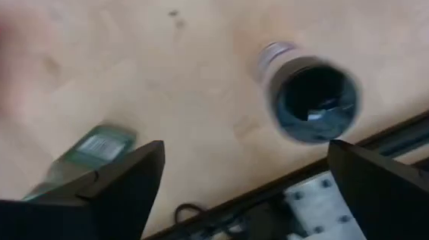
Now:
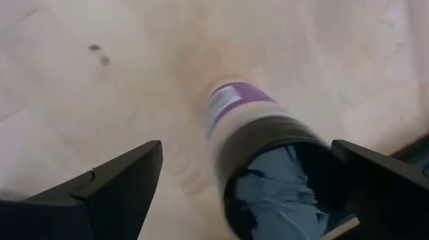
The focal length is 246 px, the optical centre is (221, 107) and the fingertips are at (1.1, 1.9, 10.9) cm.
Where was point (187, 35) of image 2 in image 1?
[244, 3]
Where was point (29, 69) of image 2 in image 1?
[127, 30]
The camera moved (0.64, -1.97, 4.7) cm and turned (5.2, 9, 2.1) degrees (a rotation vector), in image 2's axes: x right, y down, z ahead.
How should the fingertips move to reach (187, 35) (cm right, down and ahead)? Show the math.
Same point in image 1: (244, 3)
Lens distortion: small
With the camera's turn undone = (244, 3) rotated by (-5.2, -9, -2.1) degrees = (202, 28)
Disparity in x = 202 - 187 = 15 px
Pixels from centre = 202 - 221 = -19 px
Depth = (focal length * move right - pixels from centre * move ahead) / disparity = (246 * 0.64 - (-19) * 4.7) / 15 = (157.44 - (-89.3)) / 15 = 246.74 / 15 = 16.4 cm
Right of the camera = (x - centre x) * depth / focal length = (187 - 221) * 16.4 / 246 = -2.3 cm
Down from the camera = (y - centre y) * depth / focal length = (35 - 107) * 16.4 / 246 = -4.8 cm
Offset = (right, down, depth) - fingertips = (-2.3, -4.8, 16.4) - (1.1, 1.9, 10.9) = (-3.4, -6.7, 5.5) cm
Between the fingers? no
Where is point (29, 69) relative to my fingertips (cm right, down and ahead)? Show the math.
Same point in image 1: (127, 30)
Lens distortion: small
With the camera's turn undone = (127, 30) rotated by (-5.2, -9, -2.1) degrees = (80, 53)
Disparity in x = 80 - 29 = 51 px
Pixels from centre = 80 - 221 = -141 px
Depth = (focal length * move right - pixels from centre * move ahead) / disparity = (246 * 0.64 - (-141) * 4.7) / 51 = (157.44 - (-662.7)) / 51 = 820.14 / 51 = 16.1 cm
Right of the camera ~ -12.8 cm
Down from the camera ~ -2.5 cm
Offset = (right, down, depth) - fingertips = (-12.8, -2.5, 16.1) - (1.1, 1.9, 10.9) = (-13.9, -4.4, 5.2) cm
Between the fingers? no
